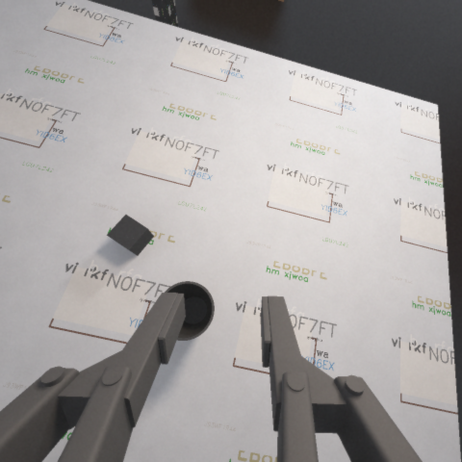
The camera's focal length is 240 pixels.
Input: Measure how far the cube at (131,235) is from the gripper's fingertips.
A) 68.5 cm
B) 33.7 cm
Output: B) 33.7 cm
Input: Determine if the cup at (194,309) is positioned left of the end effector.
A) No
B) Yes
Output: B) Yes
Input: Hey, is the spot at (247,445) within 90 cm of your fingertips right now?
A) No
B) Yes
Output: B) Yes
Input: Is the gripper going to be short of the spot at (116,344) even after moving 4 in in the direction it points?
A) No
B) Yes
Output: B) Yes
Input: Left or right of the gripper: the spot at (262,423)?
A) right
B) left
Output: A) right
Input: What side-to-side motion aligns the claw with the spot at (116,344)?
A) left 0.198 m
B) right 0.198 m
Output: A) left 0.198 m
